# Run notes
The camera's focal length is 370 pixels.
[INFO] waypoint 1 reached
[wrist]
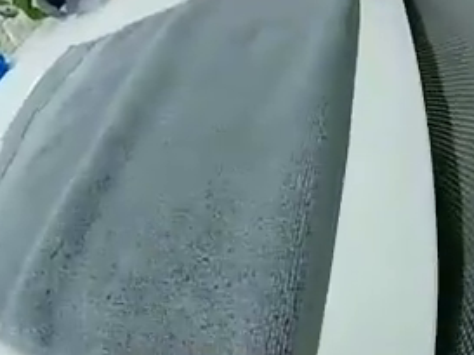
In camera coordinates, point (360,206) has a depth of 156 millimetres.
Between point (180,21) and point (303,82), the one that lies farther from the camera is point (180,21).
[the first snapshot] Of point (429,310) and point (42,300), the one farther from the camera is point (42,300).
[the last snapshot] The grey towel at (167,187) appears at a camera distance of 199 millimetres.
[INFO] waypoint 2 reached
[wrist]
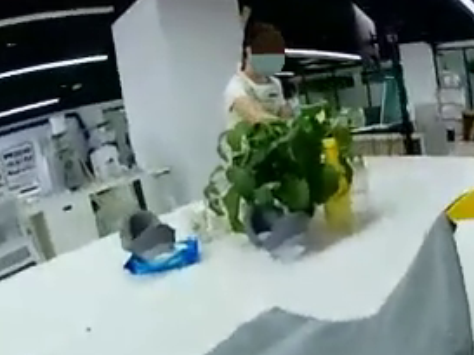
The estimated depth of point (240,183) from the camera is 844 millimetres.
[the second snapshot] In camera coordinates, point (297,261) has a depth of 696 millimetres.
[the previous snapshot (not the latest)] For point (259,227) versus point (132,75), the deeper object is point (132,75).
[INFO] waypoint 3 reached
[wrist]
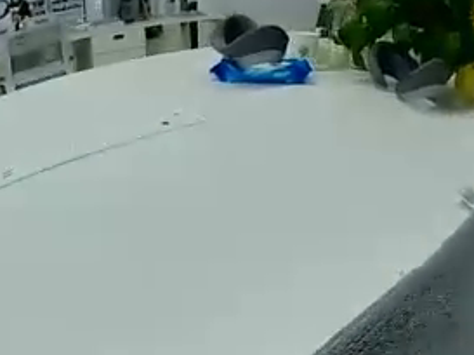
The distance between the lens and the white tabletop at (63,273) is 216 millimetres.
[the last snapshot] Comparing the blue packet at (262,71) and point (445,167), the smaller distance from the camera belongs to point (445,167).
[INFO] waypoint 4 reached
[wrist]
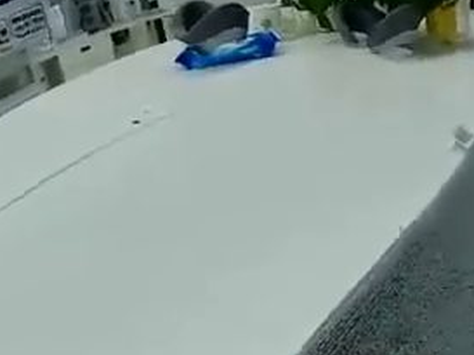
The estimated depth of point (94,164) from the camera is 357 millimetres.
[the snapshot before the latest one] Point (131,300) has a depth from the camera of 196 millimetres.
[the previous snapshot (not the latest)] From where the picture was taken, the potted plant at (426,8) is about 559 millimetres away.
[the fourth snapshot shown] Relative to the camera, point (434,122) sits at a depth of 310 millimetres.
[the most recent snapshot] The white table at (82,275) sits 213 millimetres from the camera.
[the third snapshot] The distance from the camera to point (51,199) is 304 millimetres.
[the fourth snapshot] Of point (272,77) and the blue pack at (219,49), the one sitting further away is the blue pack at (219,49).
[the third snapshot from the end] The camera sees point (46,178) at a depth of 3583 millimetres.
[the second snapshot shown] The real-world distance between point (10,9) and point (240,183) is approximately 3770 millimetres.
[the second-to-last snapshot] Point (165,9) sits 3366 millimetres from the camera.
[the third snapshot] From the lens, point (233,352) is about 162 millimetres away.
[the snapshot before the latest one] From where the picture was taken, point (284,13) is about 3203 millimetres away.
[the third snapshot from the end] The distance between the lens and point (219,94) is 3806 millimetres.
